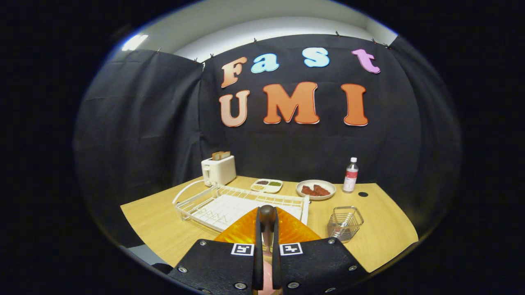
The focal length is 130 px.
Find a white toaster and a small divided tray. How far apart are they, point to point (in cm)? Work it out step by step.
White toaster: at (218, 169), depth ~ 62.0 cm
Small divided tray: at (267, 185), depth ~ 67.9 cm
Offset in the image plane ~ 25.5 cm
Depth offset = 67.9 - 62.0 = 5.9 cm
Distance = sqrt(offset in the image plane**2 + depth offset**2) = sqrt(25.5**2 + 5.9**2) = 26.2 cm
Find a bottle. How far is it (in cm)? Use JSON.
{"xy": [350, 175], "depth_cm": 52.6}
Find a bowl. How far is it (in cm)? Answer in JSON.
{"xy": [316, 190], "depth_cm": 58.8}
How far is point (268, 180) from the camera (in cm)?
74.6
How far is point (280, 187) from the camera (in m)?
0.648
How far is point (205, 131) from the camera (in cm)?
102.2
